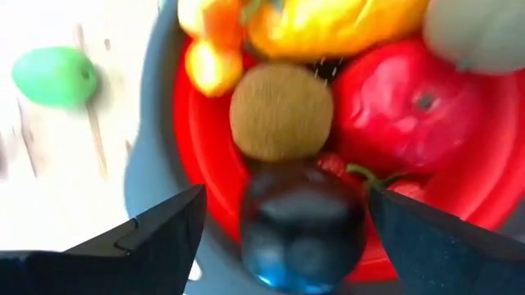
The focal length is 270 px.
Operator: The red apple, relative to the gripper: left side or right side?
Robot: right
Operator: How far ahead of the fingertips is the kiwi, measured along the gripper's pointing direction?
Robot: 2.9cm
Operator: In the gripper's frame of reference, is the kiwi up or down from the jaws' axis, and how much?
Robot: 2.9cm up
